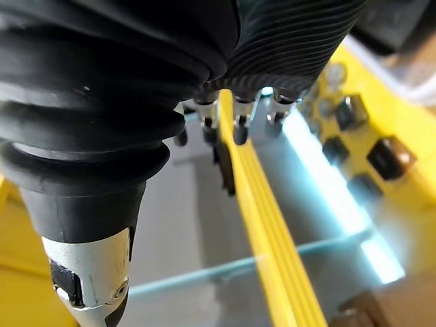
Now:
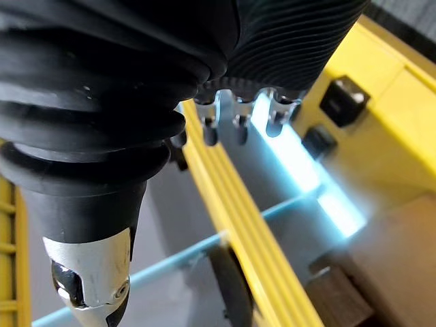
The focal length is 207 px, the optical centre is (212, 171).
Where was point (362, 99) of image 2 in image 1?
[407, 160]
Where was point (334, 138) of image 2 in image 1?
[380, 189]
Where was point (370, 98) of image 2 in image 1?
[417, 160]
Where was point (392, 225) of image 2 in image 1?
[425, 282]
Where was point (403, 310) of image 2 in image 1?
out of view
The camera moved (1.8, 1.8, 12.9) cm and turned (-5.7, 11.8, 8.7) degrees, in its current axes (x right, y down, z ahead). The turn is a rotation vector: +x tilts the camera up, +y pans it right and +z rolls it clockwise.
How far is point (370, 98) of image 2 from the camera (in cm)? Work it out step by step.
Same point in image 1: (417, 160)
Lens distortion: small
With the camera's turn undone = (417, 160) rotated by (5.7, -11.8, -8.7) degrees = (344, 119)
Parallax in x = 344 - 370 = -26 px
Pixels from centre = 344 - 212 = 132 px
Depth = (focal length * move right - pixels from centre * move ahead) / parallax = (207 * 1.8 - 132 * 12.9) / (-26) = (372.6 - 1702.8) / (-26) = -1330.2 / (-26) = 51.2 cm
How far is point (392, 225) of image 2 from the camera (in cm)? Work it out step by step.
Same point in image 1: (425, 282)
Lens distortion: too large to triangulate
Estimated depth ≈ 48.0 cm
